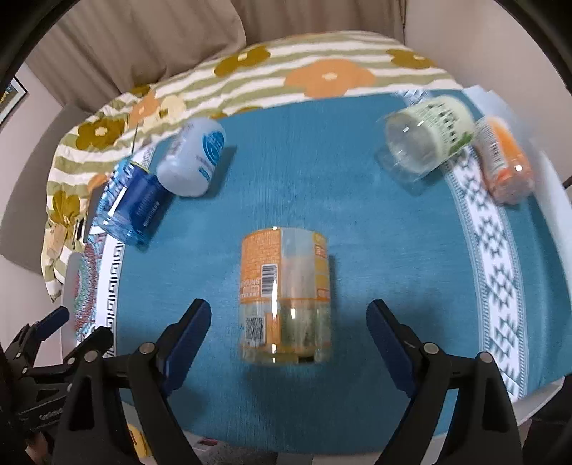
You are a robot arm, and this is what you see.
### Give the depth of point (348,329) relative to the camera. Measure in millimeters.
153 mm

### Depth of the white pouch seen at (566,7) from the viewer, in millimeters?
Not visible

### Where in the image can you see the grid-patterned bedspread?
No grid-patterned bedspread visible

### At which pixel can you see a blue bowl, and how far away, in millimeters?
Not in this picture

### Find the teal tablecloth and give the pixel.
(322,200)

